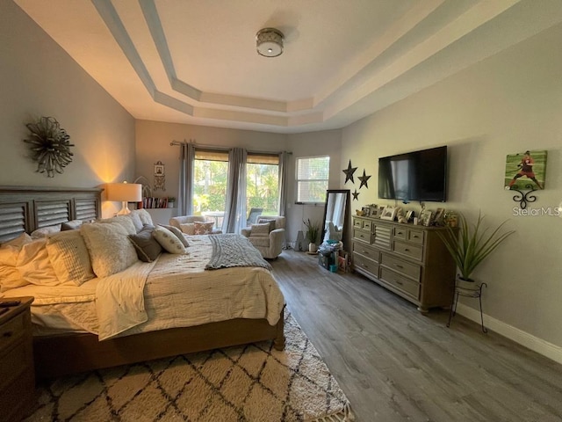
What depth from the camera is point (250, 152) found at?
18.1ft

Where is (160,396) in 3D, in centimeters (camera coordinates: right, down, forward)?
(-80, 122, 164)

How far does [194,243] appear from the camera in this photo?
3205 millimetres

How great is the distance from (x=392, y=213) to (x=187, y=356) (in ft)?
9.94

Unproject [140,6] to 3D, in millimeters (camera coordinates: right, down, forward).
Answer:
(-1174, -1700, 2061)

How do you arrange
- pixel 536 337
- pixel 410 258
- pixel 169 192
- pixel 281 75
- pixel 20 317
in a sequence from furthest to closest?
1. pixel 169 192
2. pixel 281 75
3. pixel 410 258
4. pixel 536 337
5. pixel 20 317

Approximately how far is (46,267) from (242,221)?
3.89 m

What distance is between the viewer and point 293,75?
355 centimetres

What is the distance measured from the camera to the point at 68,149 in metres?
2.52

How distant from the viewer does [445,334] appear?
7.89ft

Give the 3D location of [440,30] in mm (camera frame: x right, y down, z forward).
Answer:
(1500, -1698, 2328)

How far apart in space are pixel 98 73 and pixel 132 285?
2.74 meters

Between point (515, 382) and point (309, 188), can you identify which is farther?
point (309, 188)

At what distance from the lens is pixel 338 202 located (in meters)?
5.22

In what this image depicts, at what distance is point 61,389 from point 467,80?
4.55m

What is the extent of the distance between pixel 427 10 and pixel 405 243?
2329 mm

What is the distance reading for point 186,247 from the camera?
9.71 feet

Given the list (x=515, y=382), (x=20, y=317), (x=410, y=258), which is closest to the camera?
(x=20, y=317)

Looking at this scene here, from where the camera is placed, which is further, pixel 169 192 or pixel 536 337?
pixel 169 192

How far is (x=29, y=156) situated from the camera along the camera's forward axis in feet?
6.96

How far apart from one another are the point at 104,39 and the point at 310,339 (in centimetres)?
337

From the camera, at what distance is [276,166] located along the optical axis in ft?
19.1

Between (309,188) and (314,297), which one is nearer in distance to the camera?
(314,297)
